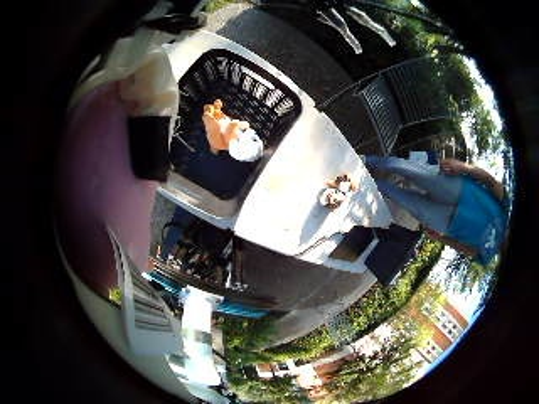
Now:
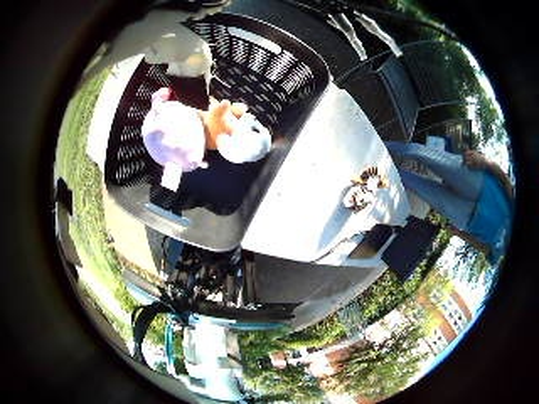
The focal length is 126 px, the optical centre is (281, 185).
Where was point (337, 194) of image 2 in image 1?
[315, 194]
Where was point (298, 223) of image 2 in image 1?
[282, 215]
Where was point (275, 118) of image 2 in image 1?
[268, 133]
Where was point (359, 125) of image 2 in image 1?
[334, 140]
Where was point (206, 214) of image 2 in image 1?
[212, 197]
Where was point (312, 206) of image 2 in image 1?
[293, 202]
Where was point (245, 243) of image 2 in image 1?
[236, 229]
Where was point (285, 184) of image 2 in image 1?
[272, 182]
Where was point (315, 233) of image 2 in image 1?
[297, 227]
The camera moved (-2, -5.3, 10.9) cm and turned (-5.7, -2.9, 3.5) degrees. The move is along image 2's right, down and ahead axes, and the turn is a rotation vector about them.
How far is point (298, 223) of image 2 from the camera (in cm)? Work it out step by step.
In image 1: (282, 215)
Lens distortion: small
With the camera's turn undone = (282, 215) rotated by (5.7, 2.9, -3.5) degrees = (290, 202)
Parallax in y = 202 - 223 = -21 px
Pixels from centre = 202 - 185 = 17 px
Depth = (focal length × move down - pixels from centre × move ahead) / parallax = (126 × (-5.3) - 17 × 10.9) / (-21) = (-667.8 - 185.3) / (-21) = -853.1 / (-21) = 40.6 cm
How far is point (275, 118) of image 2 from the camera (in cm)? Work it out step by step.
In image 1: (268, 133)
Lens distortion: too large to triangulate
Depth by eye ≈ 27.2 cm
